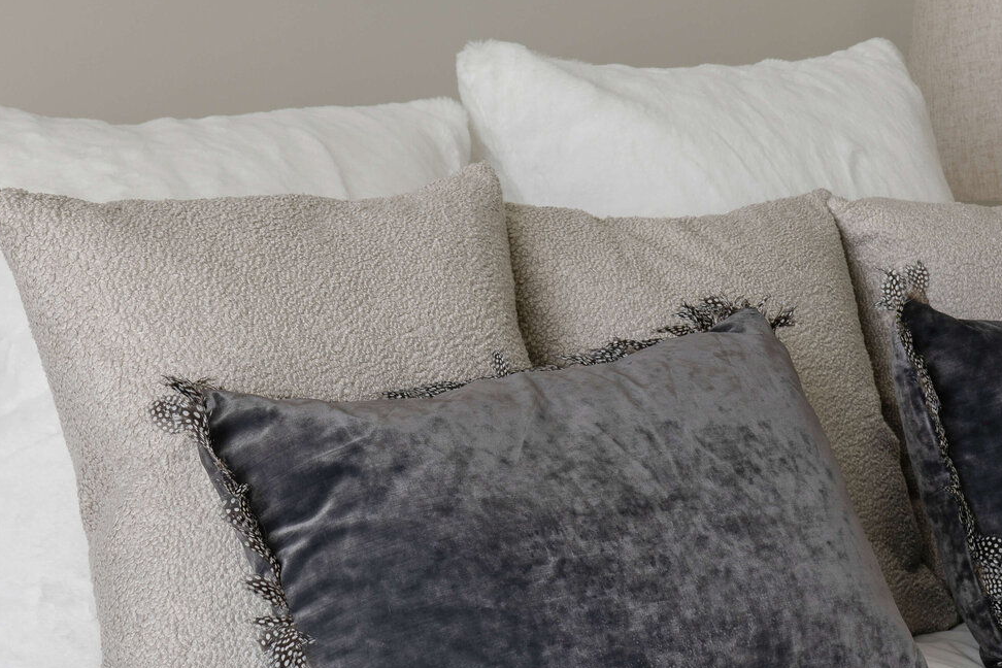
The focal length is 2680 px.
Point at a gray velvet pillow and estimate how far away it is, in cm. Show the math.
Pixel: (552, 578)
Endpoints: (257, 583), (874, 567)
Apparent span = √((874 − 257)² + (583 − 567)²) = 617 px
Real span ≈ 47.6 cm
Distance = focal length × real span / apparent span = 2680 × 47.6 / 617 = 206.8 cm
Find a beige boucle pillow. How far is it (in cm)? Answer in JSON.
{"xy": [251, 342], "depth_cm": 221.0}
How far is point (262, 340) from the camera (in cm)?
221.6
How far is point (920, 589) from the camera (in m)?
2.552
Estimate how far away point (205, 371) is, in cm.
218.1
